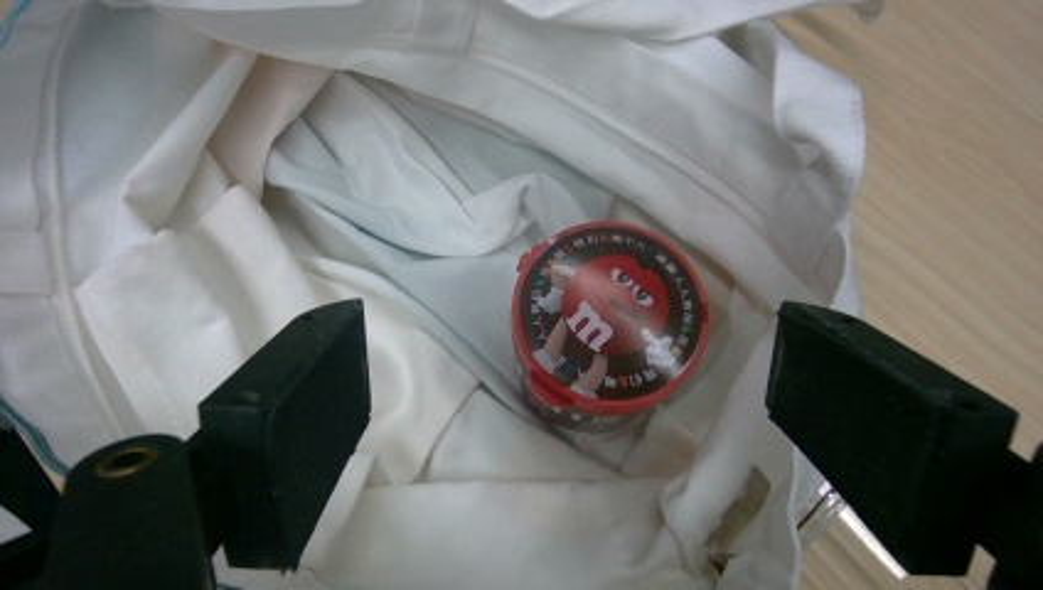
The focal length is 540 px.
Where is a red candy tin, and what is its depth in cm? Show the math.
Location: (611, 313)
Endpoints: (512, 325), (707, 325)
Size in pixels = 707 - 512 = 195 px
Physical size ≈ 6.2 cm
Depth = focal length * physical size / size in pixels = 540 * 6.2 / 195 = 17.2 cm
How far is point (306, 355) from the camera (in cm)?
7.7
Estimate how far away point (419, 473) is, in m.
0.223
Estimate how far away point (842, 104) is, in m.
0.144
